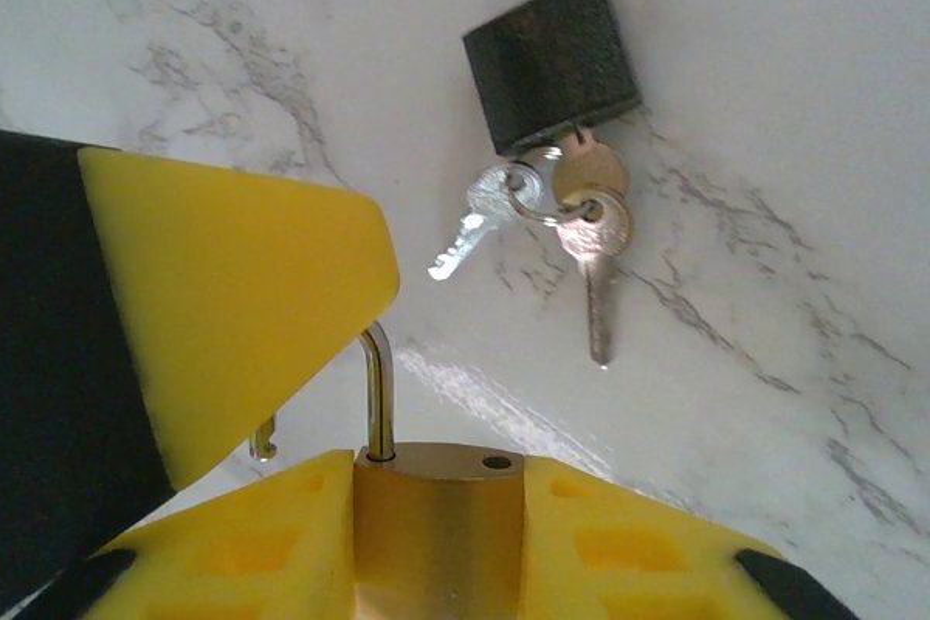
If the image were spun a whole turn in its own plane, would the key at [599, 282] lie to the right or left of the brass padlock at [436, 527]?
right
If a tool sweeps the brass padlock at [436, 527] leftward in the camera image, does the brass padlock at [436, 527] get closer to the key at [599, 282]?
no
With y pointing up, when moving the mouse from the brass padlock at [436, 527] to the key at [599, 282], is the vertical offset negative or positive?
positive
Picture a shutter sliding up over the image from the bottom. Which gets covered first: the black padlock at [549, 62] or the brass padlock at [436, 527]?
the brass padlock
